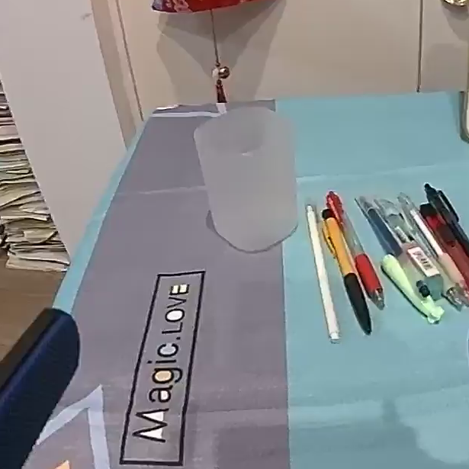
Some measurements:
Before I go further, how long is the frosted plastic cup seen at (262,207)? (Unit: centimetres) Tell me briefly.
Best guess, 11.7 cm.
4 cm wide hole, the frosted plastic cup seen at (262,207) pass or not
No.
